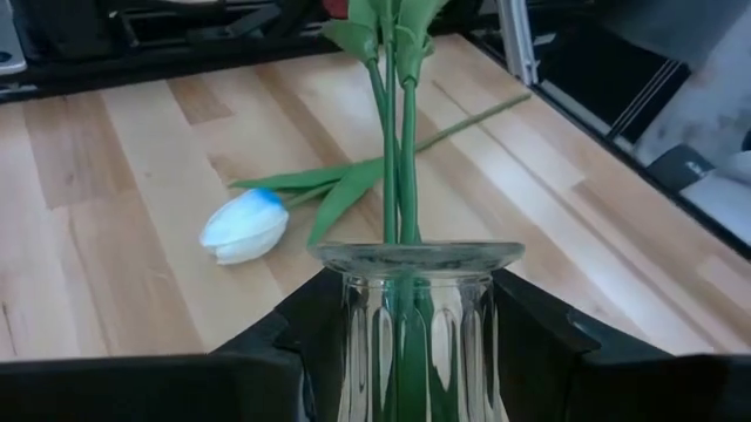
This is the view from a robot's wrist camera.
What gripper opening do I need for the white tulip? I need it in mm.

44

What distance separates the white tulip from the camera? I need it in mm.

189

